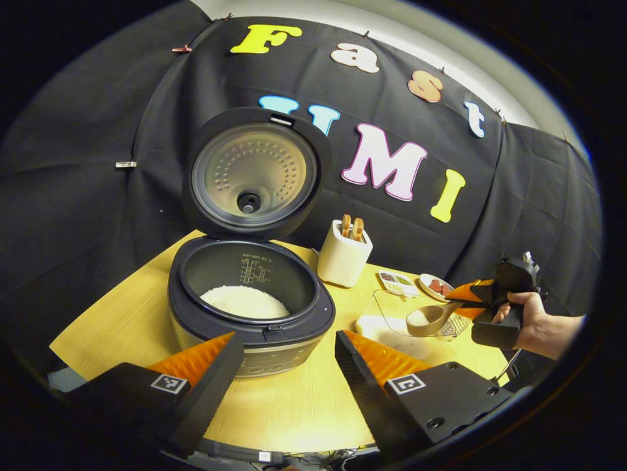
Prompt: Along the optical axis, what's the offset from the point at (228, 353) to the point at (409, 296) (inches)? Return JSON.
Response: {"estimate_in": 21.4}

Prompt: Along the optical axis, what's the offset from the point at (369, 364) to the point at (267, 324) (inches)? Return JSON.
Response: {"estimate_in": 4.0}

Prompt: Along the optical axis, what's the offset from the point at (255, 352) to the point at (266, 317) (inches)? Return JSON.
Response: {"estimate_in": 5.2}

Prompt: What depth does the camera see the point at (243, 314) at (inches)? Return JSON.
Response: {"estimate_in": 11.5}

